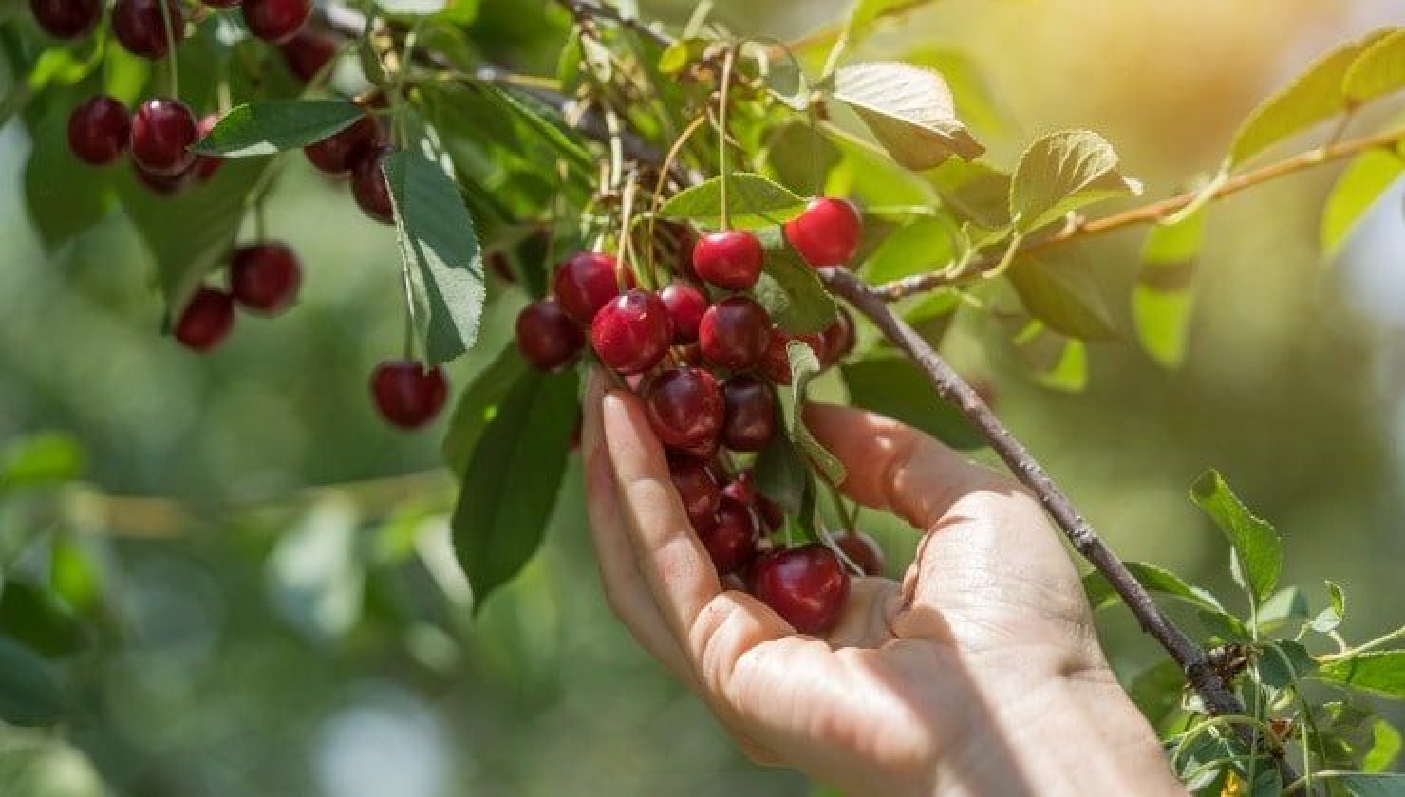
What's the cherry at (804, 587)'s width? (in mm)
21 mm
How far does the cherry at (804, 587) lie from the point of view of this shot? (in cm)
54.8 cm
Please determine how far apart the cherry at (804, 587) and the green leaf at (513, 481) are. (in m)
0.100 m
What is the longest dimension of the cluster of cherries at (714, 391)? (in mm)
95 mm
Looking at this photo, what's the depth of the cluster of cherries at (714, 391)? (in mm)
539 mm
